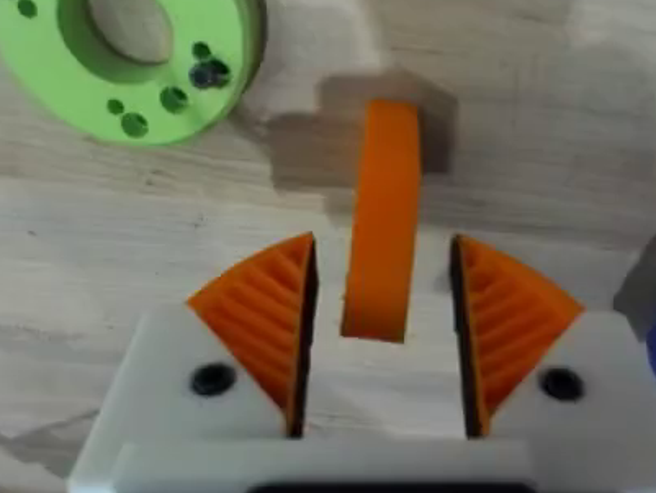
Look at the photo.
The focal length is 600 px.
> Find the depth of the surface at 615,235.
About 25.0 cm
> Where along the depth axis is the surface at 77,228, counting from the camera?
About 27.8 cm
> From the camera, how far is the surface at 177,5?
About 19.2 cm
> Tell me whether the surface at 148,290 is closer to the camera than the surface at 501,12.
No
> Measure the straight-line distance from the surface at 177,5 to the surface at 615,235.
About 19.6 cm
